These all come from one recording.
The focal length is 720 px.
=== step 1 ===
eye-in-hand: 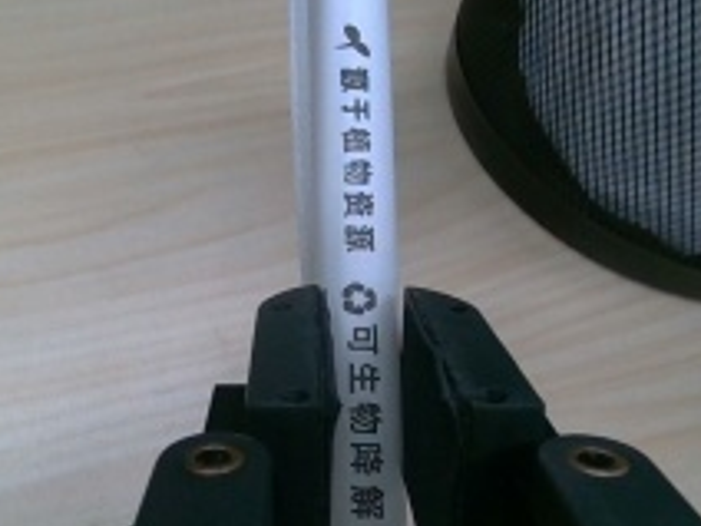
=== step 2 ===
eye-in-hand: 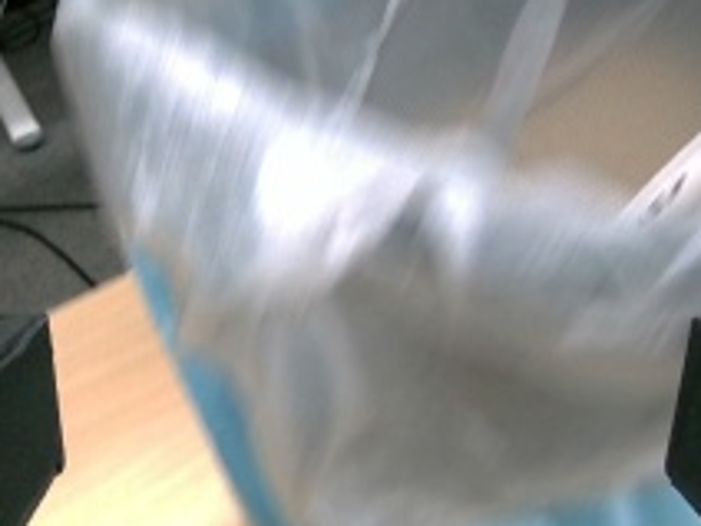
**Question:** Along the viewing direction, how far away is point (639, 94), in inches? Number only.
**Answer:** 12.0

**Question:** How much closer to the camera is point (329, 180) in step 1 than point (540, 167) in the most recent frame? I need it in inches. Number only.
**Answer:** 9.3

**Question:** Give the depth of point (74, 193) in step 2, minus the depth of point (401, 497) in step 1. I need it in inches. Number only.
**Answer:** 56.3

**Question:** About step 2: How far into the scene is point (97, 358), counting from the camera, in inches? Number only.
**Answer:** 16.6

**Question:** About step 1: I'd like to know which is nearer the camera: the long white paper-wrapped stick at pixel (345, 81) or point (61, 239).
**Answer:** long white paper-wrapped stick at pixel (345, 81)

